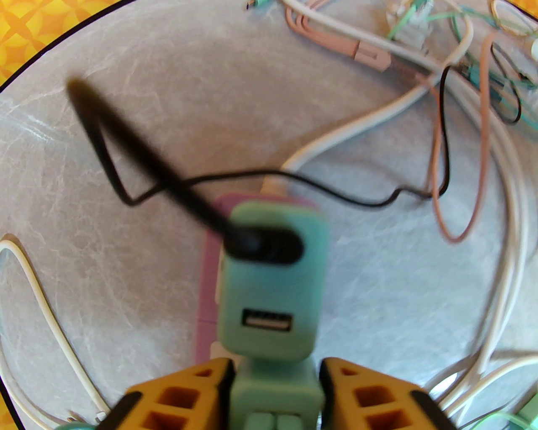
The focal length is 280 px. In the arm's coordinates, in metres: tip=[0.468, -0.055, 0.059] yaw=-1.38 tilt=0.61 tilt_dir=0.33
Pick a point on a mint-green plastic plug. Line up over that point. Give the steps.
Mint-green plastic plug: at (275, 388)
Going straight down, the gripper lands at: (254, 354)
Offset right in the picture ≈ 0.008 m
Offset up in the picture ≈ 0.000 m
Picture right, in the arm's axes = (cos(yaw), sin(yaw)) = (cos(-1.38), sin(-1.38)) = (0.190, -0.982)
Picture up, in the arm's axes = (-sin(yaw), cos(yaw)) = (0.982, 0.190)
Move = offset right × picture right + offset up × picture up = 0.008 × (0.190, -0.982) + 0.000 × (0.982, 0.190) = (0.002, -0.008) m
Target = tip + move = (0.468, -0.055) + (0.002, -0.008) = (0.470, -0.063) m
Length of the move = √(0.002² + (-0.008)²) = 0.008 m
Lined up to begin with (within 0.02 m)? 0.008 < 0.02, so yes
